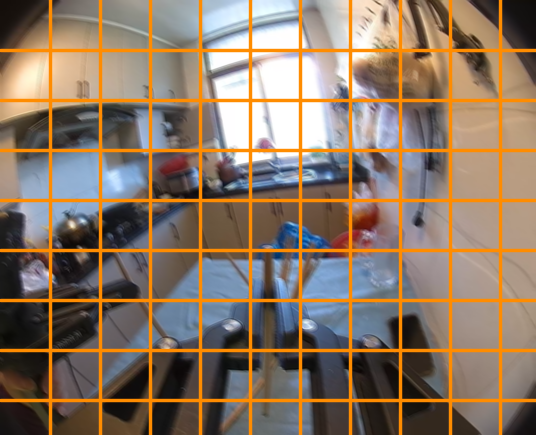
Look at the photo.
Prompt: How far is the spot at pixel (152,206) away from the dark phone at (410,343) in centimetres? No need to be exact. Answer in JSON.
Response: {"estimate_cm": 171}

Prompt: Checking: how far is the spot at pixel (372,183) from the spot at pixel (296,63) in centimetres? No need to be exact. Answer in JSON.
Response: {"estimate_cm": 147}

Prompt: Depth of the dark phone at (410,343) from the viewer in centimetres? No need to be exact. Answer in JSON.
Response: {"estimate_cm": 28}

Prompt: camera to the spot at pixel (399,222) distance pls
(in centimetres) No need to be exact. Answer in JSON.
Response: {"estimate_cm": 79}

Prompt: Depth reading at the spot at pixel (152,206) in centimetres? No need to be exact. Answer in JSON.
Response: {"estimate_cm": 146}

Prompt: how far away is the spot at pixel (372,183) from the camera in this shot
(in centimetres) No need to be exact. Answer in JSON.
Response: {"estimate_cm": 118}

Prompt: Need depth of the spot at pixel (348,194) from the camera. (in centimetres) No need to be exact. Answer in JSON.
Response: {"estimate_cm": 138}

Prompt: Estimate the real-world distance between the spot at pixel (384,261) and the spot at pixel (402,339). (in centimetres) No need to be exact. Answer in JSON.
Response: {"estimate_cm": 21}

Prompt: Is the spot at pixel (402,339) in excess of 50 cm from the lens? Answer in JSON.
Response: {"estimate": false}

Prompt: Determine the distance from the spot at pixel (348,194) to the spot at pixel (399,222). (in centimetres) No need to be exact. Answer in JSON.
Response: {"estimate_cm": 63}

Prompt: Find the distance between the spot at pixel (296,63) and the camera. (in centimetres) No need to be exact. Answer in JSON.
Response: {"estimate_cm": 153}

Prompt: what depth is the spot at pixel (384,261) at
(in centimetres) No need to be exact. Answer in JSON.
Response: {"estimate_cm": 45}

